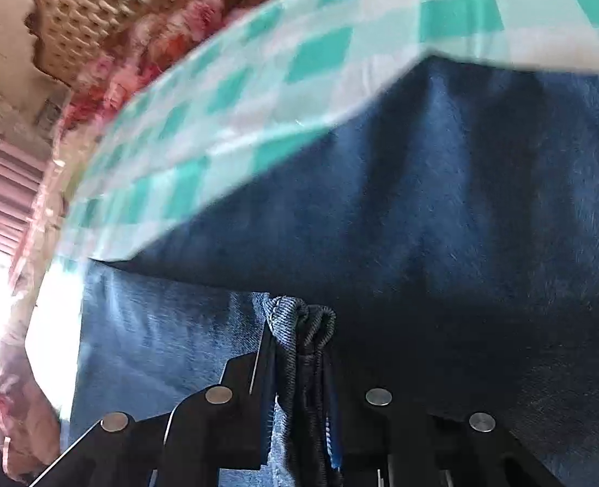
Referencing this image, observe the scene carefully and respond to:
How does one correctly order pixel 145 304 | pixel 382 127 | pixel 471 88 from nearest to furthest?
1. pixel 471 88
2. pixel 382 127
3. pixel 145 304

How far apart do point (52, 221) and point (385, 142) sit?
35.91 inches

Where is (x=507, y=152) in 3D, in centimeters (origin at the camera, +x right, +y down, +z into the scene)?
(7.4, -3.3, 10.0)

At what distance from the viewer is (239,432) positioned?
0.225ft

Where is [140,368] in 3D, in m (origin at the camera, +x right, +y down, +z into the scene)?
(-0.105, 0.082, 0.194)

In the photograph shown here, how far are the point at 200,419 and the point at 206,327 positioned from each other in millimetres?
98

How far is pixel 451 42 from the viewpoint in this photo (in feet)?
0.513

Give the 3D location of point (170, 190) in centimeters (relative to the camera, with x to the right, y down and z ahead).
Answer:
(-12.2, -5.0, 29.8)

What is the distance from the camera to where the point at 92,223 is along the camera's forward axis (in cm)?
46.1

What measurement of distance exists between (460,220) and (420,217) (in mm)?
16

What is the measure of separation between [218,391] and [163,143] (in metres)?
0.360

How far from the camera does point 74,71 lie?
1698mm

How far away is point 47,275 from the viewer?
58.9cm

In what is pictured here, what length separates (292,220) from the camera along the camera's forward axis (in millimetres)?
162

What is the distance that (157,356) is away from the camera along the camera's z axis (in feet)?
0.606

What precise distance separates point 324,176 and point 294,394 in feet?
0.320

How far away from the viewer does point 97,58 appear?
131.2cm

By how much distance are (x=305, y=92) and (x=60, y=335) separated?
48.2cm

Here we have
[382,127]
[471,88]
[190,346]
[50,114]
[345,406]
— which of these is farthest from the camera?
[50,114]

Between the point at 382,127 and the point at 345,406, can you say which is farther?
the point at 382,127

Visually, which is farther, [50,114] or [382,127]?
[50,114]

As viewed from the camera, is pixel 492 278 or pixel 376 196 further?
pixel 376 196

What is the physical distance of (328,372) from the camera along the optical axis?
0.286 ft
